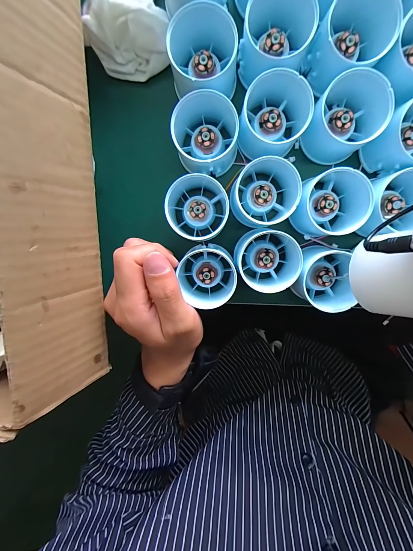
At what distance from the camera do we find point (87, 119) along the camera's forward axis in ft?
0.650

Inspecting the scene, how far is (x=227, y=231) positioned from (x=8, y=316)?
0.186m

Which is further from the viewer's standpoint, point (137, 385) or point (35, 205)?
point (137, 385)

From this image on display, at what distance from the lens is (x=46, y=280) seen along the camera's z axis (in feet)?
0.569

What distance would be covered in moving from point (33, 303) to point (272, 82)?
0.818ft

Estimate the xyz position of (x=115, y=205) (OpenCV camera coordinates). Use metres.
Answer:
(-0.092, -0.071, 0.265)

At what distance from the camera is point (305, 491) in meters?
0.350

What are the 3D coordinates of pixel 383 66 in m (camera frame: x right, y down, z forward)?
(0.132, -0.155, 0.194)

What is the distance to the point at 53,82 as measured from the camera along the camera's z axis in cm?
17.0

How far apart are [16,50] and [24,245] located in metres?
0.110

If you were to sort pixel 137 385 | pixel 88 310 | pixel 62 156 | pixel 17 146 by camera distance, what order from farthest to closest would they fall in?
pixel 137 385
pixel 88 310
pixel 62 156
pixel 17 146

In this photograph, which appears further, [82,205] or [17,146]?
[82,205]

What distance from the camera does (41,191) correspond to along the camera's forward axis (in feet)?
0.546

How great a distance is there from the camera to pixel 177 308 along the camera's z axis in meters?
0.195

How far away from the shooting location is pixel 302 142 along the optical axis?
0.240m

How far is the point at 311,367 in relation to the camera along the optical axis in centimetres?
44.5

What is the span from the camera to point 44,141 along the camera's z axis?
6.51 inches

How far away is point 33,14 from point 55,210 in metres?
0.114

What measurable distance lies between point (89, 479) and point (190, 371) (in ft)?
0.541

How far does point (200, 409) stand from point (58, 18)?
0.487 meters

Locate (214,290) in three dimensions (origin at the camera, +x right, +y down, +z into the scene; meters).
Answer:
(0.008, 0.016, 0.268)

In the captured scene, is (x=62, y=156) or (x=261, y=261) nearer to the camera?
(x=62, y=156)

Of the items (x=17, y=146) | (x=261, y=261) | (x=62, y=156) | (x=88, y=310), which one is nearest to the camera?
(x=17, y=146)
